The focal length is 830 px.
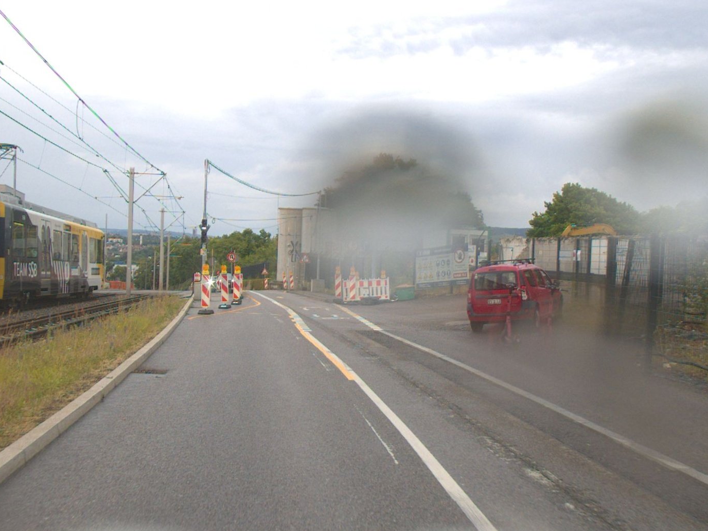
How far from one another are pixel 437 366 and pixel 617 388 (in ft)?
11.3

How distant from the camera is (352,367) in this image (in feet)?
45.5

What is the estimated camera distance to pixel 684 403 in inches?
411

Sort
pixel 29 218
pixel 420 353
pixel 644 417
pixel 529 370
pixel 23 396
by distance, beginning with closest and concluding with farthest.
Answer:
1. pixel 23 396
2. pixel 644 417
3. pixel 529 370
4. pixel 420 353
5. pixel 29 218

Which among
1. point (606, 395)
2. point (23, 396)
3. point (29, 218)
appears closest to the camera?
point (23, 396)

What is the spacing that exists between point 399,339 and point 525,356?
4.02m

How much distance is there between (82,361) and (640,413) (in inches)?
301

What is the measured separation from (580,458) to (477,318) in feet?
45.5

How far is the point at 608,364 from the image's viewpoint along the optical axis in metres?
14.6

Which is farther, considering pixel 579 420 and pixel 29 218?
pixel 29 218

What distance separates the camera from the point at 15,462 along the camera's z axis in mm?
6165

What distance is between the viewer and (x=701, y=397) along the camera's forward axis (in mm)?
10805

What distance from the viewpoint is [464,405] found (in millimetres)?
10119

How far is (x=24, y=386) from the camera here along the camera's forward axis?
8726 mm

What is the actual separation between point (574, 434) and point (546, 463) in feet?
4.52

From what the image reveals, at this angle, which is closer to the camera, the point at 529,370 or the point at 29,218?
the point at 529,370

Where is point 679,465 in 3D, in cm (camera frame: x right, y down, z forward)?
(263, 154, 686)

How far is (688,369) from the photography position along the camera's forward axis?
44.7 feet

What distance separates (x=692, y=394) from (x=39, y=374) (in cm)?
840

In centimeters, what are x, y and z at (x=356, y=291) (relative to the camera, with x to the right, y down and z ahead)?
(13, 112, 3758)

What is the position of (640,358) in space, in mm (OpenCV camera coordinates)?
(4834, 1503, 14323)

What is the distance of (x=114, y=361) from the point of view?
1302cm

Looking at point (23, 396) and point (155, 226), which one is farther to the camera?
point (155, 226)
